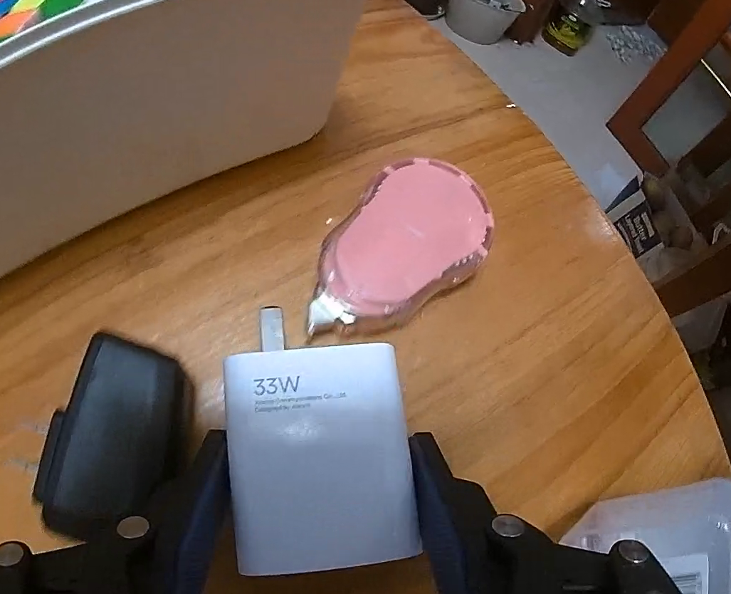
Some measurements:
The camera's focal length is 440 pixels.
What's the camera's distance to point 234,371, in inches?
It's about 4.3 inches away.
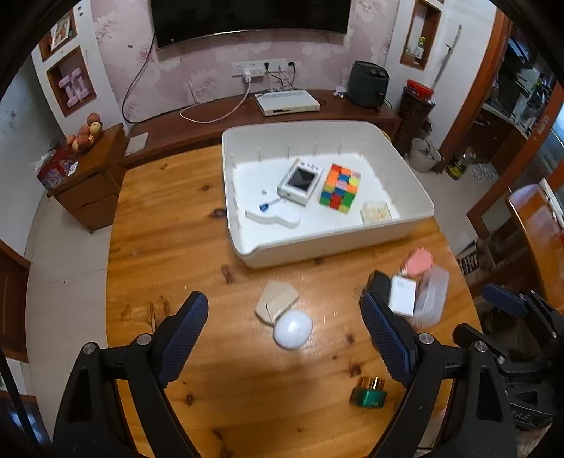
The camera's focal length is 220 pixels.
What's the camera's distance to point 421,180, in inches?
It's about 52.8 inches away.
